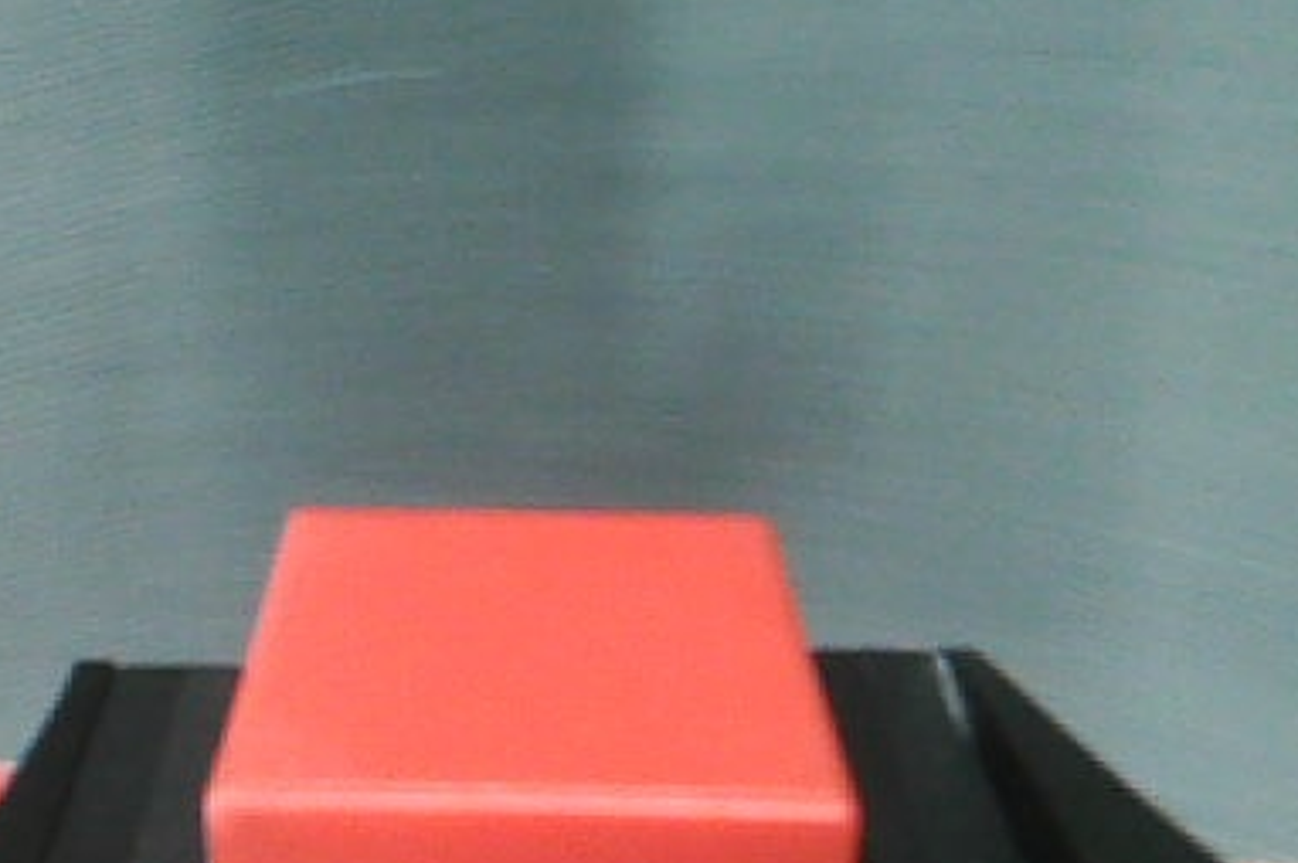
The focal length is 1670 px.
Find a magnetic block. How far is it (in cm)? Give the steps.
Pixel: (531, 861)
Edges: (208, 847), (857, 847)
Apparent span = 857 - 208 = 649 px
Physical span ≈ 3.4 cm
Depth = focal length · physical span / apparent span = 1670 · 3.4 / 649 = 8.7 cm
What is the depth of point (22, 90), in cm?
21.3
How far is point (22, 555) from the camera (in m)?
0.215
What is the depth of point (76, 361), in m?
0.214
